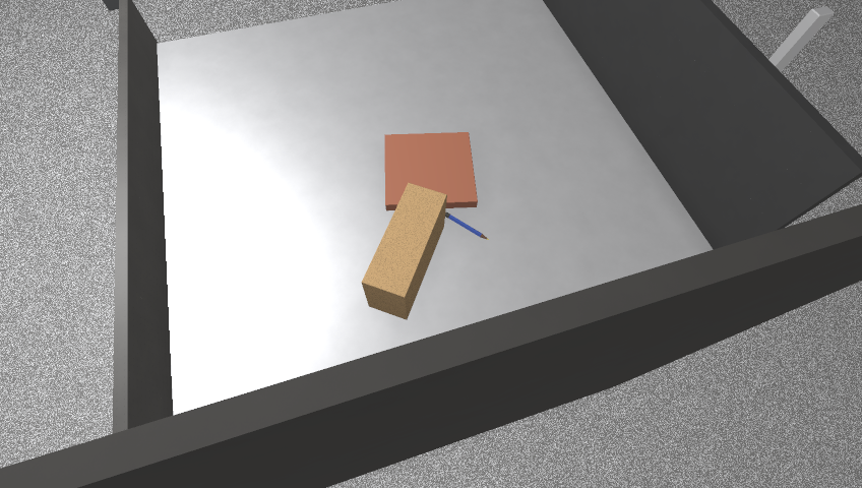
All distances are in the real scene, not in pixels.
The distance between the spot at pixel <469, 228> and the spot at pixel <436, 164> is 17 cm.
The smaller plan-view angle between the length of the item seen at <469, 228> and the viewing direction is 58 deg.
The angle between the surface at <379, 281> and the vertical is 89 deg.
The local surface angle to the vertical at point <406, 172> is 90 deg.
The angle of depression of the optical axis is 62 deg.
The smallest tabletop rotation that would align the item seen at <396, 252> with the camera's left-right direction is 70 deg.
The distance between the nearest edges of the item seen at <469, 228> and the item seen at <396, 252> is 2 cm.
